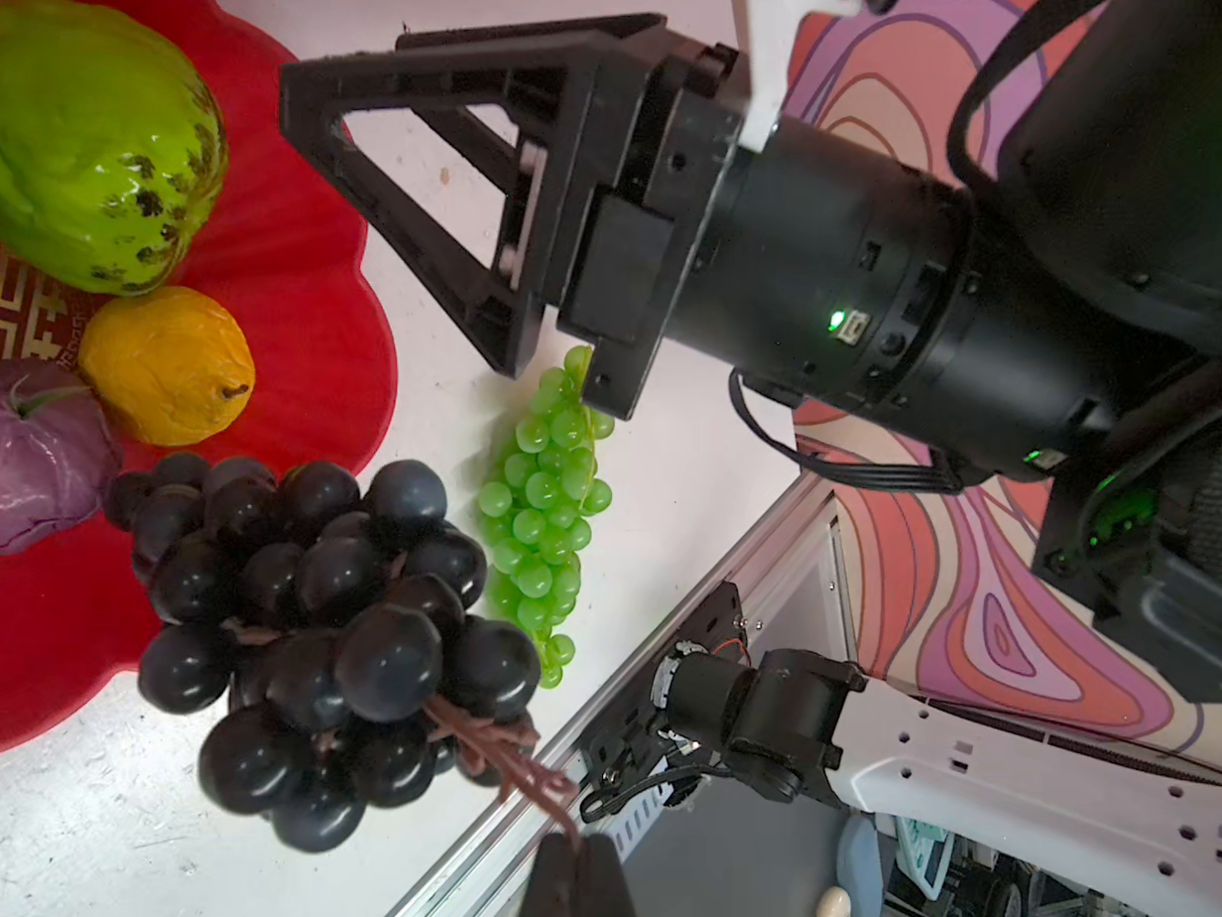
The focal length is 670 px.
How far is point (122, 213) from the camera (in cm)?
19.5
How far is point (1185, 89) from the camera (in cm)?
10.5
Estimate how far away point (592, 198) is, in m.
0.133
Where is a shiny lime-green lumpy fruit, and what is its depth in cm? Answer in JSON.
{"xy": [78, 117], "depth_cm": 18.4}
